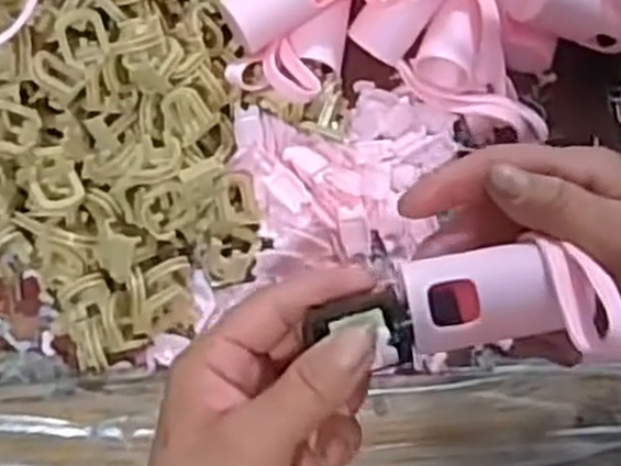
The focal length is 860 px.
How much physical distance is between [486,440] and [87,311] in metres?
0.185

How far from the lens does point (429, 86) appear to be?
43.7cm

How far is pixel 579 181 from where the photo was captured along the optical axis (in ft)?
0.985

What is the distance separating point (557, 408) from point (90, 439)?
203 millimetres

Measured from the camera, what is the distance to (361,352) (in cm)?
28.6

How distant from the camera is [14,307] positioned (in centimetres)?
40.2

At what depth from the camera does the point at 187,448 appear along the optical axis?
0.922 feet

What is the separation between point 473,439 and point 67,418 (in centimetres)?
17.4

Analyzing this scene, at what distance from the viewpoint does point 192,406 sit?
290 millimetres

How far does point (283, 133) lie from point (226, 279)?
0.246 ft

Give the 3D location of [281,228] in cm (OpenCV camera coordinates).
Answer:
(-1.4, -0.4, 41.1)

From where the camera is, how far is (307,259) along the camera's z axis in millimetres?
414

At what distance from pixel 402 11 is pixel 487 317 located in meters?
0.197

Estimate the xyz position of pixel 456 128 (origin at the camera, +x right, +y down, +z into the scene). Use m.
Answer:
(0.075, -0.055, 0.441)

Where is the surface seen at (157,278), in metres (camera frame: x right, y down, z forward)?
(-0.068, 0.019, 0.387)

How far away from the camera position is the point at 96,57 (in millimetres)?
381

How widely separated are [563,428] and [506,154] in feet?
0.459

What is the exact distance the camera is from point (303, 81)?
0.414 m
